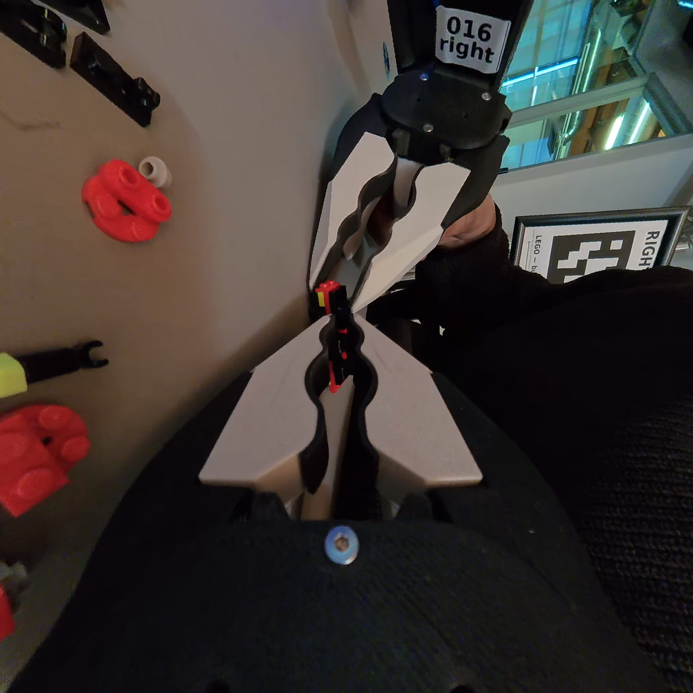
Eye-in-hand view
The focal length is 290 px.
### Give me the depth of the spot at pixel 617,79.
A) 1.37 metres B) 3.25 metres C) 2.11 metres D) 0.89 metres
B

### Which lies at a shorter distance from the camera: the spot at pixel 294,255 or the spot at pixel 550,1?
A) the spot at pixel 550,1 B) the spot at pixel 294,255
B

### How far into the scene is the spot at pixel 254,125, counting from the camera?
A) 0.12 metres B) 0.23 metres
A

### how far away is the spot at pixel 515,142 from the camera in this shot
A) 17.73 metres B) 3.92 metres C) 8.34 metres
B

